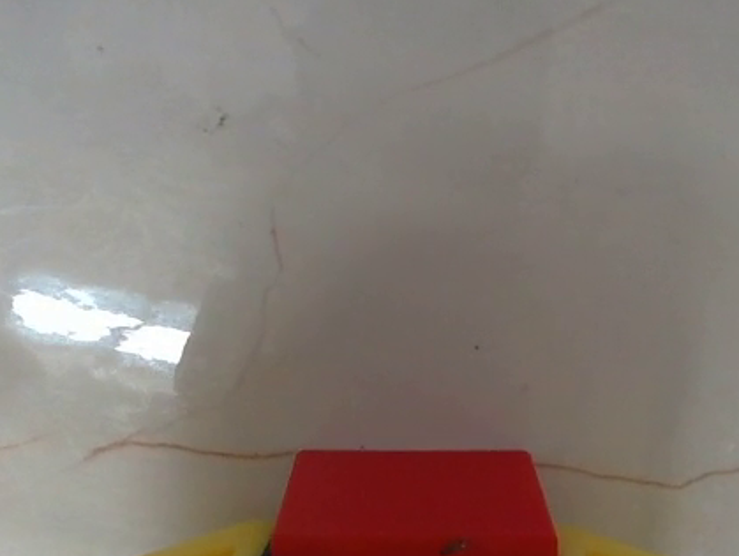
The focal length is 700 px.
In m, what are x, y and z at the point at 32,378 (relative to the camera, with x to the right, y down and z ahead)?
(-0.044, 0.013, 0.092)

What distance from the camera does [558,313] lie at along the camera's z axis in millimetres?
86

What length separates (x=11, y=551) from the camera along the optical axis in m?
0.100

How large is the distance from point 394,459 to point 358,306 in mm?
21

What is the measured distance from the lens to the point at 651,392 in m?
0.088

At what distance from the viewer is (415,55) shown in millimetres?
79

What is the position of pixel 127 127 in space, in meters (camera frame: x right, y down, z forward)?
(-0.028, -0.017, 0.083)

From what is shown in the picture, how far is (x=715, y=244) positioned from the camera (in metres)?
0.082

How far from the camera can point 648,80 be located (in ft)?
0.256

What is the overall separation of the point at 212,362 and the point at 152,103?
1.28 inches

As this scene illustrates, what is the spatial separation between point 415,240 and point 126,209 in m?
0.035

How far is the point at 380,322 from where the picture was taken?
0.087 metres

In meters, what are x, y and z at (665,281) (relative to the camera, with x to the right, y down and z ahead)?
(0.037, 0.000, 0.084)

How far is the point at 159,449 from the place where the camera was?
9.4 centimetres

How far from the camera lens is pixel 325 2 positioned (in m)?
0.078

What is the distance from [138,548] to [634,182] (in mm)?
83

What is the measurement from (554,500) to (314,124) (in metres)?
0.059

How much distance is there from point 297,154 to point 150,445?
4.4 cm
